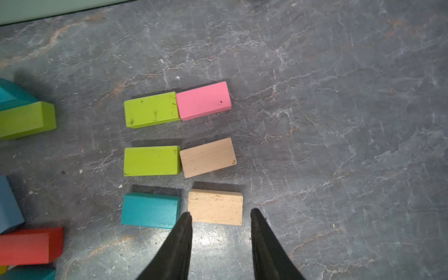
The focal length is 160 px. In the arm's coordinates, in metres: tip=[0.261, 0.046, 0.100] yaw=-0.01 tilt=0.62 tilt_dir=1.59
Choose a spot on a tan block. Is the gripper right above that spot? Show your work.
Tan block: pixel (208, 157)
Spot straight below the gripper: (222, 196)
Offset right in the image: about -0.016 m
Offset up in the image: about 0.040 m
Image right, in the arm's axes = (cos(yaw), sin(yaw)) = (cos(-0.01), sin(-0.01)) = (1.000, -0.010)
Image up, in the arm's axes = (-sin(yaw), cos(yaw)) = (0.010, 1.000)
Move = offset right * image right + offset up * image up = -0.016 * (1.000, -0.010) + 0.040 * (0.010, 1.000) = (-0.016, 0.040) m
Goal = tip + move = (0.261, 0.046) + (-0.016, 0.040) = (0.245, 0.086) m
Distance to move = sqrt((-0.016)^2 + 0.040^2) = 0.043 m
Lined up (within 0.02 m)? 0.043 >= 0.02, so no
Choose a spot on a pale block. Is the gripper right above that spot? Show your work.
Pale block: pixel (215, 206)
Spot straight below the gripper: (222, 196)
Offset right in the image: about -0.008 m
Offset up in the image: about -0.009 m
Image right, in the arm's axes = (cos(yaw), sin(yaw)) = (cos(-0.01), sin(-0.01)) = (1.000, -0.010)
Image up, in the arm's axes = (-sin(yaw), cos(yaw)) = (0.010, 1.000)
Move = offset right * image right + offset up * image up = -0.008 * (1.000, -0.010) + (-0.009) * (0.010, 1.000) = (-0.008, -0.009) m
Goal = tip + move = (0.261, 0.046) + (-0.008, -0.009) = (0.253, 0.037) m
Distance to move = sqrt((-0.008)^2 + (-0.009)^2) = 0.012 m
Lined up (within 0.02 m)? 0.012 < 0.02, so yes
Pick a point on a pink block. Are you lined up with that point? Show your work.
Pink block: pixel (203, 100)
Spot straight below the gripper: (222, 196)
Offset right in the image: about -0.022 m
Offset up in the image: about 0.100 m
Image right, in the arm's axes = (cos(yaw), sin(yaw)) = (cos(-0.01), sin(-0.01)) = (1.000, -0.010)
Image up, in the arm's axes = (-sin(yaw), cos(yaw)) = (0.010, 1.000)
Move = offset right * image right + offset up * image up = -0.022 * (1.000, -0.010) + 0.100 * (0.010, 1.000) = (-0.021, 0.100) m
Goal = tip + move = (0.261, 0.046) + (-0.021, 0.100) = (0.240, 0.146) m
Distance to move = sqrt((-0.021)^2 + 0.100^2) = 0.102 m
Lined up (within 0.02 m)? 0.102 >= 0.02, so no
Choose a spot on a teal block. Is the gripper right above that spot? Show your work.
Teal block: pixel (150, 210)
Spot straight below the gripper: (222, 196)
Offset right in the image: about -0.080 m
Offset up in the image: about -0.015 m
Image right, in the arm's axes = (cos(yaw), sin(yaw)) = (cos(-0.01), sin(-0.01)) = (1.000, -0.010)
Image up, in the arm's axes = (-sin(yaw), cos(yaw)) = (0.010, 1.000)
Move = offset right * image right + offset up * image up = -0.080 * (1.000, -0.010) + (-0.015) * (0.010, 1.000) = (-0.080, -0.014) m
Goal = tip + move = (0.261, 0.046) + (-0.080, -0.014) = (0.181, 0.032) m
Distance to move = sqrt((-0.080)^2 + (-0.014)^2) = 0.081 m
Lined up (within 0.02 m)? 0.081 >= 0.02, so no
